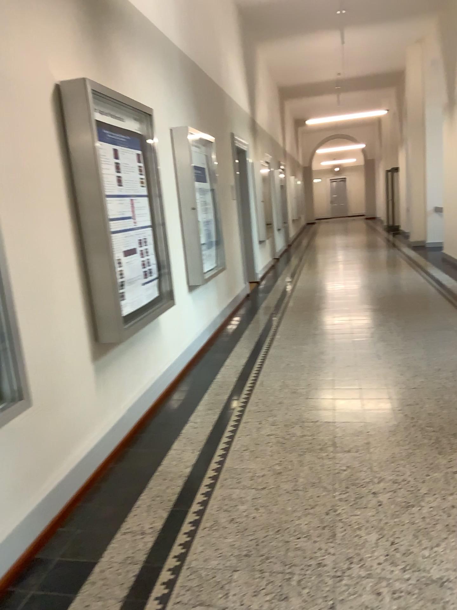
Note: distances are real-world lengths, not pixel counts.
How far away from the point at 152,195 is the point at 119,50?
3.38 ft

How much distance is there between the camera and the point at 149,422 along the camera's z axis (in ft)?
11.8

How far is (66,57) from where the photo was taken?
2861 mm

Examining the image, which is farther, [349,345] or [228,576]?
[349,345]

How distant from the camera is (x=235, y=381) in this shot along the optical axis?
423 centimetres

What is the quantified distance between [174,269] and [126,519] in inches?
92.2

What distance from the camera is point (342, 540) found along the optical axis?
7.20 ft

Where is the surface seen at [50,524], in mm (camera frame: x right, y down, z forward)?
(-859, 1057, 2430)

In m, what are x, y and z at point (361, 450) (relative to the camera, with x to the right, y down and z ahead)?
(0.77, 0.85, 2.94)

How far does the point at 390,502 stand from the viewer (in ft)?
7.99

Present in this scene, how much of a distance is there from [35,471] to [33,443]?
0.14 meters

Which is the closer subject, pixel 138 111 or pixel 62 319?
pixel 62 319

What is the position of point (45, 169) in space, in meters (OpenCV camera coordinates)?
(-0.95, -0.69, 2.61)

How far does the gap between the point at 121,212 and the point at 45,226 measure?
2.67 feet

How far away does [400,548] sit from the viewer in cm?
212

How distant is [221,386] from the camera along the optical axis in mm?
4160

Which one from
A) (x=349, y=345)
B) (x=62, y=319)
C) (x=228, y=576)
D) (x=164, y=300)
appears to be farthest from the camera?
(x=349, y=345)

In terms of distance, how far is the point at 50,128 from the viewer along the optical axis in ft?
8.73

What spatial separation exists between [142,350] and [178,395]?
54 centimetres

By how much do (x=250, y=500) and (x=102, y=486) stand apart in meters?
0.84

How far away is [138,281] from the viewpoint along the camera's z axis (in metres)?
3.56

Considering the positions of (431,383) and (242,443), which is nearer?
(242,443)

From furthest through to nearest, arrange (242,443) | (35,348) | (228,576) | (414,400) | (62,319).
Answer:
(414,400) → (242,443) → (62,319) → (35,348) → (228,576)
